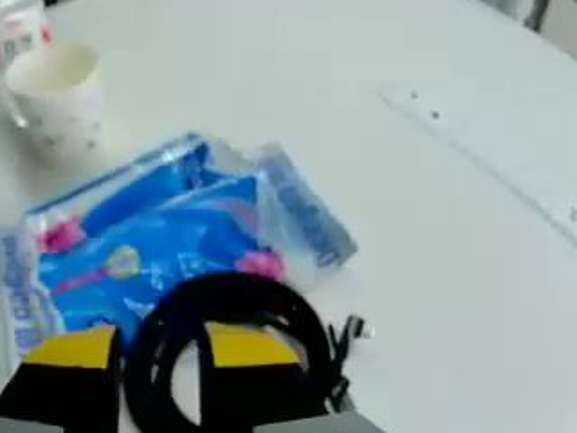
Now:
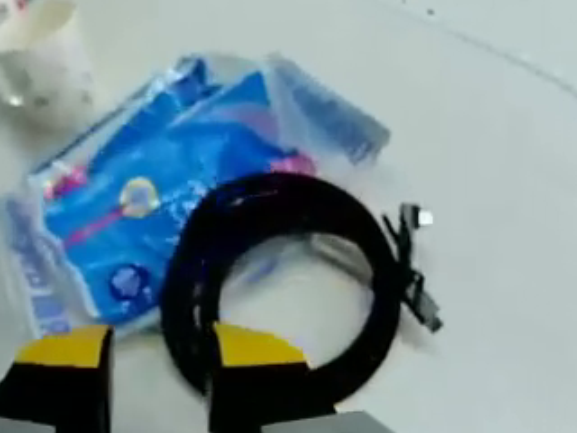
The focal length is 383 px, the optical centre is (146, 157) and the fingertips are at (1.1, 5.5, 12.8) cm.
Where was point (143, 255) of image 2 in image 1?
[118, 313]
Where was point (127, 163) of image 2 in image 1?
[118, 231]
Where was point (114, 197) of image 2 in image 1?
[102, 259]
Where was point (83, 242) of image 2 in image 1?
[68, 293]
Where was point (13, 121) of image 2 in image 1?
[17, 140]
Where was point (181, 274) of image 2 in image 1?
[147, 338]
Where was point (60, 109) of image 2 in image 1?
[65, 151]
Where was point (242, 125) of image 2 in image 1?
[228, 215]
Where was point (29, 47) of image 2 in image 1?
[47, 96]
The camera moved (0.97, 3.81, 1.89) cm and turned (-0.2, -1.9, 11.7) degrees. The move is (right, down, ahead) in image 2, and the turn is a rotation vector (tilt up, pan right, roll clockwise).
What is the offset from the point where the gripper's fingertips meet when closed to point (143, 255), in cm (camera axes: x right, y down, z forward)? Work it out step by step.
Same point in image 1: (118, 313)
Lens distortion: too large to triangulate
Estimated depth ≈ 17.3 cm
Right of the camera = (x − centre x) × depth / focal length = (143 − 146) × 17.3 / 383 = -0.1 cm
Down from the camera = (y − centre y) × depth / focal length = (255 − 157) × 17.3 / 383 = 4.4 cm
From the fingertips = (right, down, depth) − fingertips = (-0.1, 4.4, 17.3) − (1.1, 5.5, 12.8) = (-1.2, -1.1, 4.5) cm
Between the fingers? no
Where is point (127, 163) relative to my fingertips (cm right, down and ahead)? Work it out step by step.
Same point in image 1: (118, 231)
Lens distortion: small
With the camera's turn undone = (118, 231) rotated by (0.2, 1.9, -11.7) degrees = (146, 232)
Parallax in y = 232 − 163 = 69 px
Pixels from centre = 232 − 157 = 75 px
Depth = (focal length × move down − pixels from centre × move ahead) / parallax = (383 × 3.81 − 75 × 1.89) / 69 = (1459.23 − 141.75) / 69 = 1317.48 / 69 = 19.1 cm
Right of the camera = (x − centre x) × depth / focal length = (127 − 146) × 19.1 / 383 = -0.9 cm
Down from the camera = (y − centre y) × depth / focal length = (163 − 157) × 19.1 / 383 = 0.3 cm
From the fingertips = (right, down, depth) − fingertips = (-0.9, 0.3, 19.1) − (1.1, 5.5, 12.8) = (-2.0, -5.2, 6.3) cm
Between the fingers? no
